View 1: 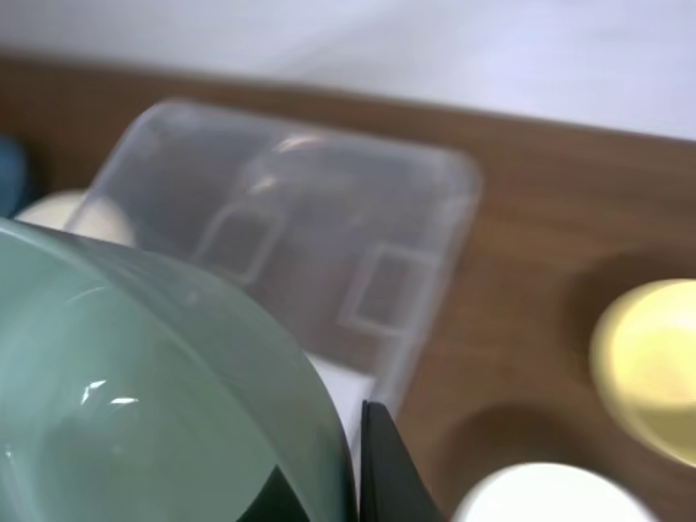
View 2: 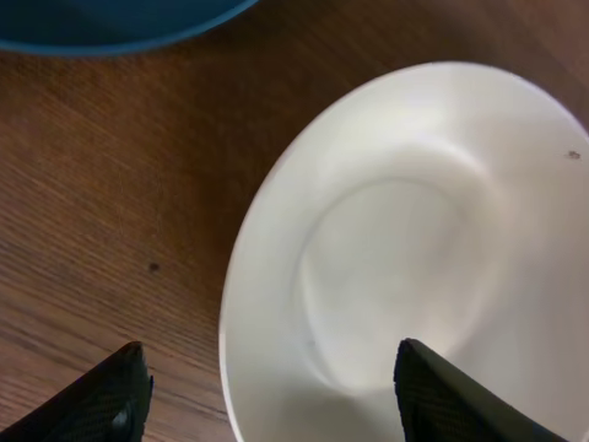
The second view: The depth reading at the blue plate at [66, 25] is 0.150 m.
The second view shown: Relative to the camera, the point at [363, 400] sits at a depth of 0.208 m.
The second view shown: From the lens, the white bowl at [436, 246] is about 0.219 m away.
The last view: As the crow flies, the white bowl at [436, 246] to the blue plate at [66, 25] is 0.200 m.
